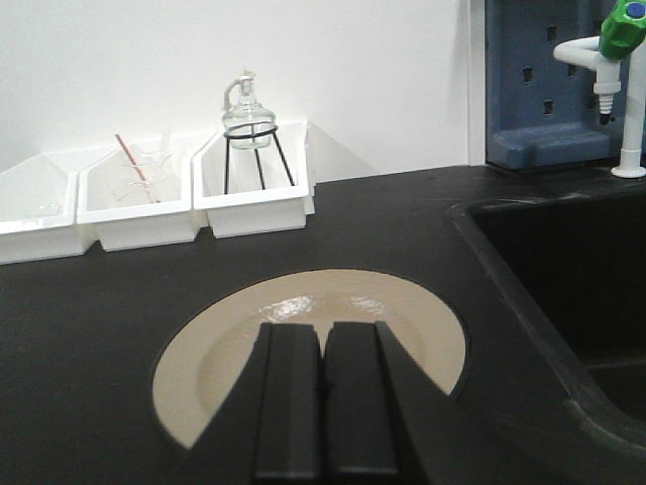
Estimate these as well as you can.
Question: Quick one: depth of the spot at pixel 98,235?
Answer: 69.1 centimetres

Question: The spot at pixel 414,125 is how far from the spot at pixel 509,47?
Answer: 18.3 centimetres

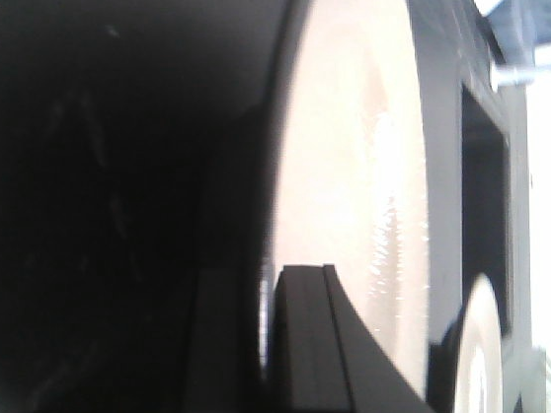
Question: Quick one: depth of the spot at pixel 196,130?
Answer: 18.1 centimetres

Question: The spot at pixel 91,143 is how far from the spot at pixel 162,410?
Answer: 9.6 centimetres

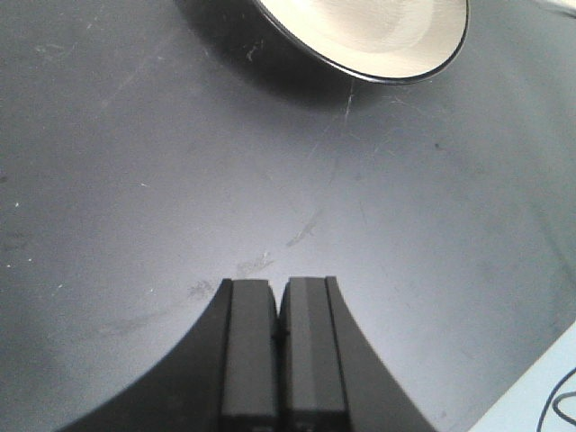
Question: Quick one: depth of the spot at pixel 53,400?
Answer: 22.5 centimetres

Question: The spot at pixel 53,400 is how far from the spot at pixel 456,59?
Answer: 43.0 centimetres

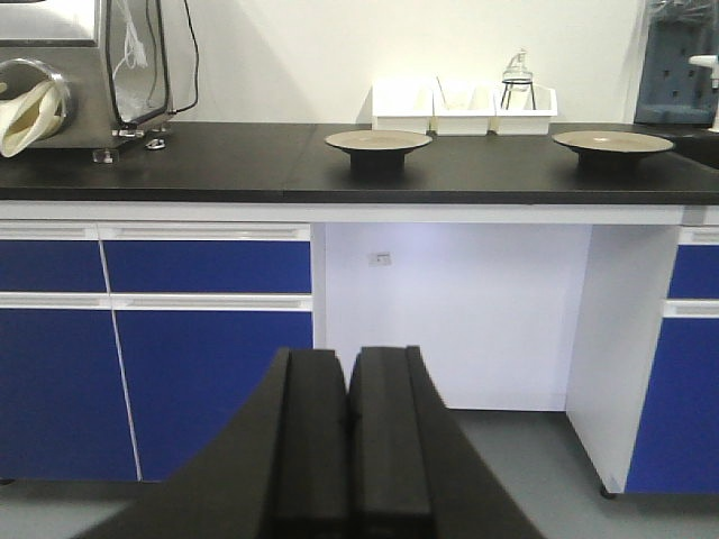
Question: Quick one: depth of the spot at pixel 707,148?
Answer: 143.4 centimetres

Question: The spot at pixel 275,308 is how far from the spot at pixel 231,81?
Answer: 84.1 centimetres

